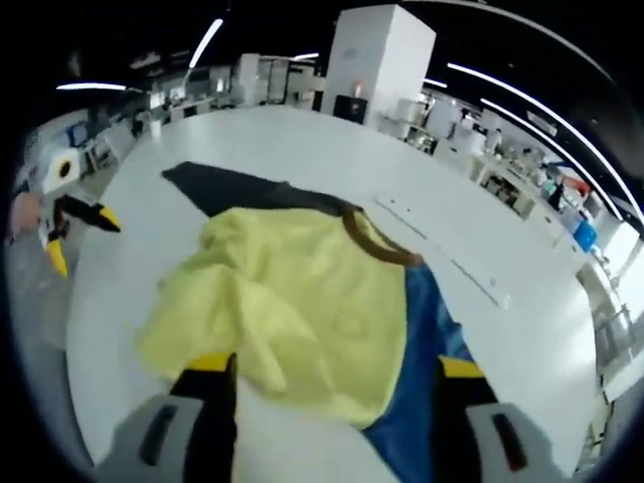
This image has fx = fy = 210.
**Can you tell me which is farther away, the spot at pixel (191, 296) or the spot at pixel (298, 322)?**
The spot at pixel (298, 322) is the farther one.

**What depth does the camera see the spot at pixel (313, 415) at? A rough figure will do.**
Around 13 cm.

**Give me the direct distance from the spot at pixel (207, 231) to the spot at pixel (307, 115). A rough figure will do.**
About 112 cm.

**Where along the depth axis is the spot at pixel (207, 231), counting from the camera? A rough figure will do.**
About 21 cm.

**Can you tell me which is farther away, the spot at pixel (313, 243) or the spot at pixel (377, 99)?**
Probably the spot at pixel (377, 99).

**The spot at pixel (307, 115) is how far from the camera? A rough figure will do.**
Depth: 101 cm.

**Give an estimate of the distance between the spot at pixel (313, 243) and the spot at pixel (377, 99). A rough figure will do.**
Looks like 279 cm.

